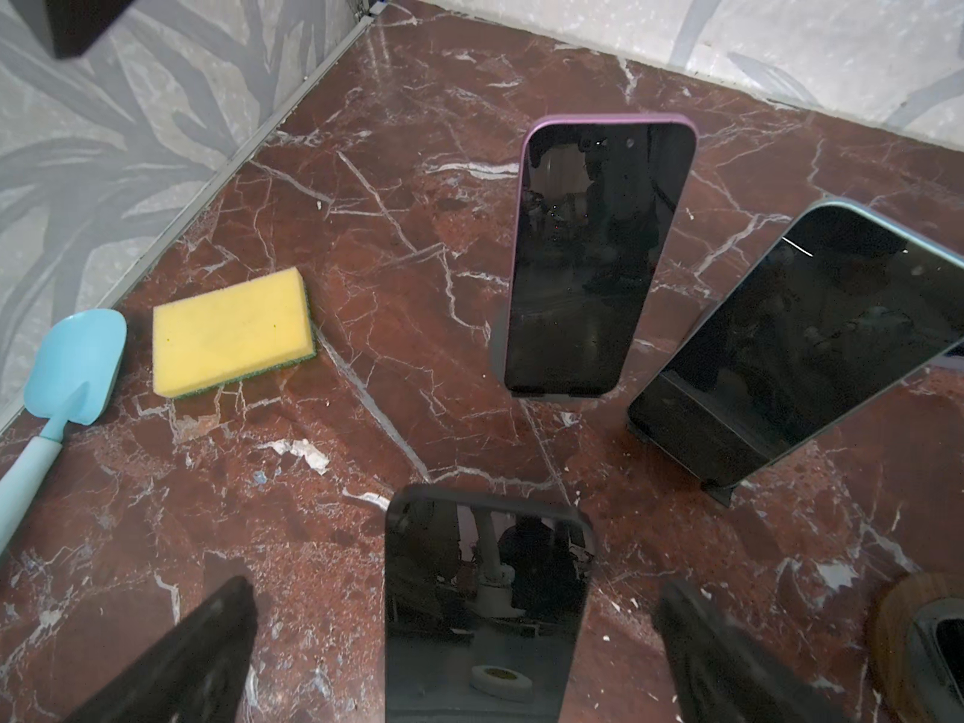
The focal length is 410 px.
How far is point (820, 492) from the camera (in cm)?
25.9
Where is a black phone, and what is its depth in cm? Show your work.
Location: (854, 299)
Edge pixels: (753, 266), (853, 410)
Apparent span = √((853 − 753)² + (410 − 266)²) = 175 px
Physical span ≈ 7.6 cm
Depth = focal length × physical span ÷ apparent span = 410 × 7.6 ÷ 175 = 17.8 cm
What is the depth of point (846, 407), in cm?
18.5
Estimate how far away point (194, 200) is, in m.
0.42
